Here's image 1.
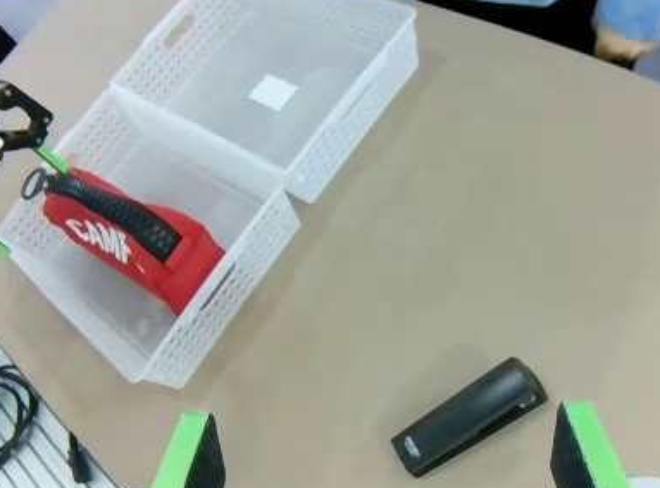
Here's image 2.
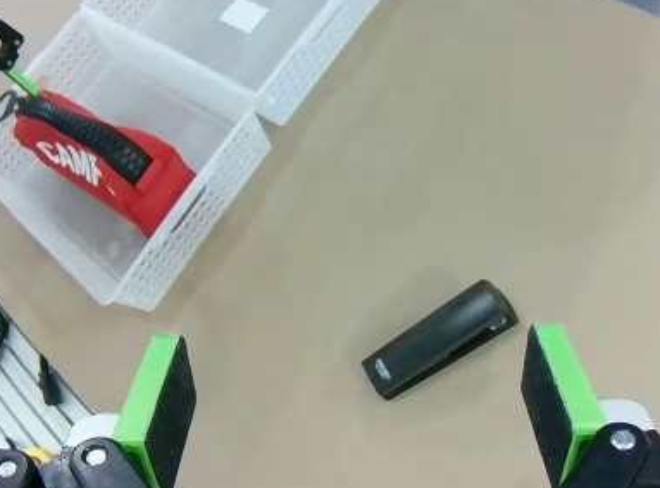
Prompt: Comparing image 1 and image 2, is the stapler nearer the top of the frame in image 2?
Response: yes

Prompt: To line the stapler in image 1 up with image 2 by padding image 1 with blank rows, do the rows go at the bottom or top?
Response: bottom

